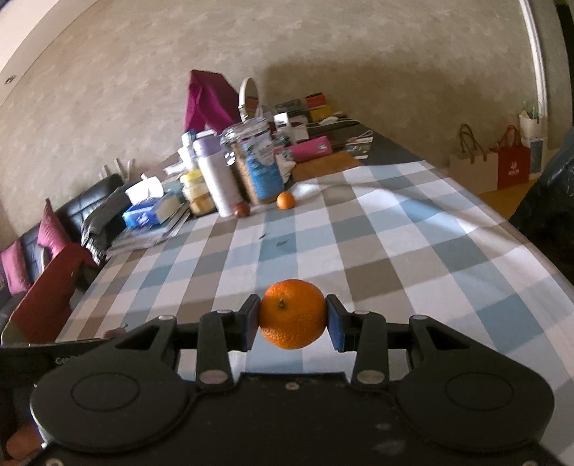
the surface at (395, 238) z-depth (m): 0.37
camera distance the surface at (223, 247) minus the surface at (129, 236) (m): -0.18
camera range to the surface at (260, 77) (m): 1.41
